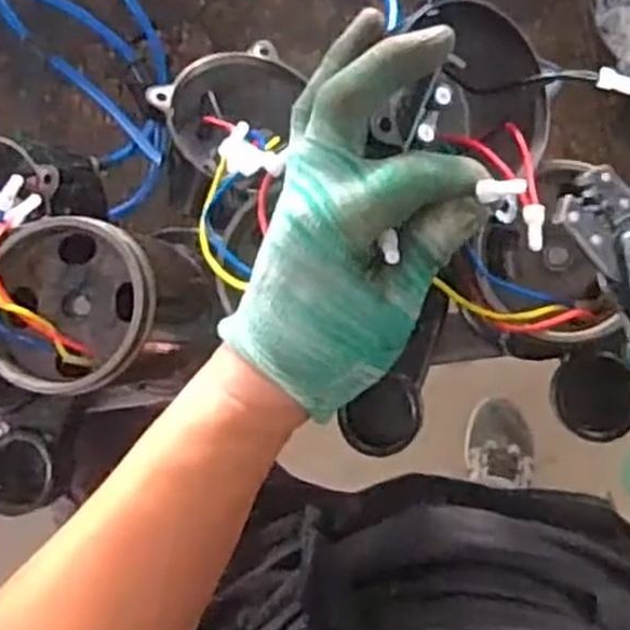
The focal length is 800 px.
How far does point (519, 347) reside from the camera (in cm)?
51.8

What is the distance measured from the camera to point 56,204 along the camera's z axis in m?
0.48

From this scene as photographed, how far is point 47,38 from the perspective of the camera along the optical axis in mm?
606

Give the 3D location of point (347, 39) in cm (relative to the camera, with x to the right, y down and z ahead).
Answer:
(1.4, -12.5, 34.8)

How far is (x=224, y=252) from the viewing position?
1.345ft

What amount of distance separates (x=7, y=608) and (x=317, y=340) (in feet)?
0.51

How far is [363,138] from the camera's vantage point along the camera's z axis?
330 mm

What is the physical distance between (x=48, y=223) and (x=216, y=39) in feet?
0.78

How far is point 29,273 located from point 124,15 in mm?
261

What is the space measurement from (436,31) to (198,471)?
204 mm

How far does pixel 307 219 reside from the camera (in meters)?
0.32

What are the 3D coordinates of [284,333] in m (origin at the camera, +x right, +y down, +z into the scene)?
(-0.011, 0.006, 0.329)

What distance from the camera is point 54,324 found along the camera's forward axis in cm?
44.3

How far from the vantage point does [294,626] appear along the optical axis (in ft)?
1.37

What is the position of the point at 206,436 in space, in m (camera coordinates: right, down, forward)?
(-0.042, 0.046, 0.340)

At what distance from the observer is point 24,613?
1.108ft
